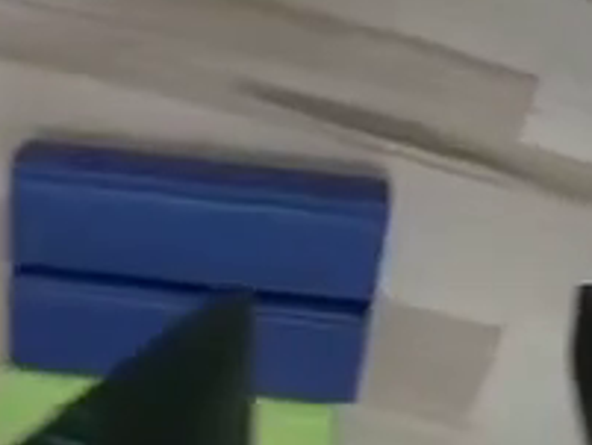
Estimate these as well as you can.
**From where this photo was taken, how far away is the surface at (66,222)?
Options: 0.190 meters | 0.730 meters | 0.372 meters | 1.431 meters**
0.190 meters

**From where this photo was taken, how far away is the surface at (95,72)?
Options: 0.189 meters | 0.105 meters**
0.189 meters

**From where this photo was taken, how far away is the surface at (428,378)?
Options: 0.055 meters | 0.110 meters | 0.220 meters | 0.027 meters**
0.220 meters

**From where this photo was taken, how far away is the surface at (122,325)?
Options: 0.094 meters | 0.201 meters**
0.201 meters

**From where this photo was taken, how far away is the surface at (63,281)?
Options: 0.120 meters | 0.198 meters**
0.198 meters

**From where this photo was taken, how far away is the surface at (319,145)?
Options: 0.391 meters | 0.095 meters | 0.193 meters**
0.193 meters

